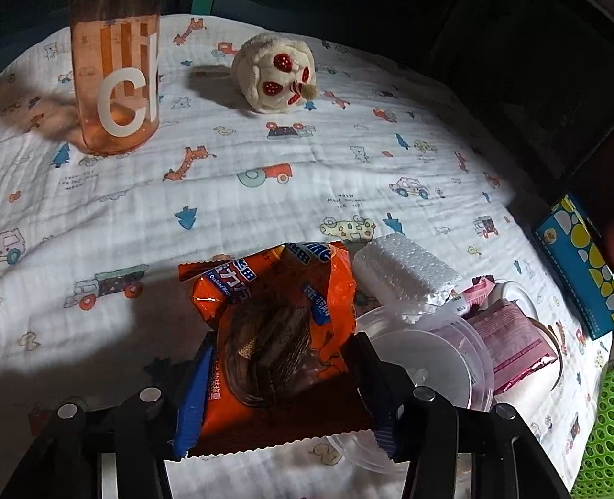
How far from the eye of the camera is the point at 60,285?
0.129 meters

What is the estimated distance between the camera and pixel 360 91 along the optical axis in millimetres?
410

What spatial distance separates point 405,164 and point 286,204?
0.569 feet

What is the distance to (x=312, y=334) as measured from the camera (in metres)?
0.104

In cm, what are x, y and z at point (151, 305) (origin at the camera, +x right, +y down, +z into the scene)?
(-8.6, 3.1, 14.6)

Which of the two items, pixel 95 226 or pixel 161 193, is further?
pixel 161 193

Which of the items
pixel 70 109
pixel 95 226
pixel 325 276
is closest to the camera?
pixel 325 276

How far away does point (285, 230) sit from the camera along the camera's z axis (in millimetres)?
207

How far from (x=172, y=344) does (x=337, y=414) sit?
0.314 ft

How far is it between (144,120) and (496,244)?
0.380m

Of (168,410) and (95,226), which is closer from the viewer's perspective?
(168,410)

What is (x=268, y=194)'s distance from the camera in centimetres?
21.7

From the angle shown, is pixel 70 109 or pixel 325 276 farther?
pixel 70 109

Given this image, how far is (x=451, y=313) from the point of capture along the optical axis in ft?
0.548

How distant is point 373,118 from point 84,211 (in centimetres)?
34.8

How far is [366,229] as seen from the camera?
0.234 metres

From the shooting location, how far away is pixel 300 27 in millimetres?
416

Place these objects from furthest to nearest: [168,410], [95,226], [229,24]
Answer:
[229,24], [95,226], [168,410]

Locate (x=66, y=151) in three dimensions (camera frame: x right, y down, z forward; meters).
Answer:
(-0.204, -0.089, 0.181)

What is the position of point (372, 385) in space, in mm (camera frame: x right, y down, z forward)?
(22, 44, 88)

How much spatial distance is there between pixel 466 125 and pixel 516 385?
1.811ft

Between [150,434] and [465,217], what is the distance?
0.343 metres

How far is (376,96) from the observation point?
41.6 cm
